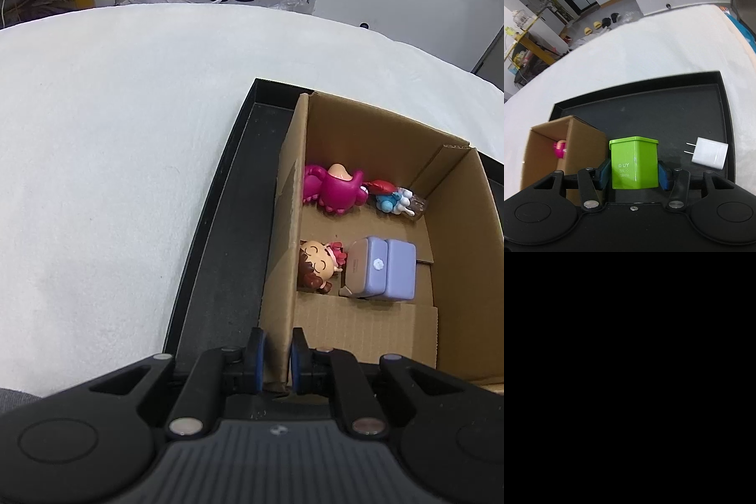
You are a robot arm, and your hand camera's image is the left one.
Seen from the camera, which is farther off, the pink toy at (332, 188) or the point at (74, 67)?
the point at (74, 67)
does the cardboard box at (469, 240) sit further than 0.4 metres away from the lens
no
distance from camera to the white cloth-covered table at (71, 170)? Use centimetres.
roughly 27.0 centimetres
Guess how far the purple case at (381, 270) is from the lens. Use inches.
roughly 7.8 inches
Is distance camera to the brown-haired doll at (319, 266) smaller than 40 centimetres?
yes
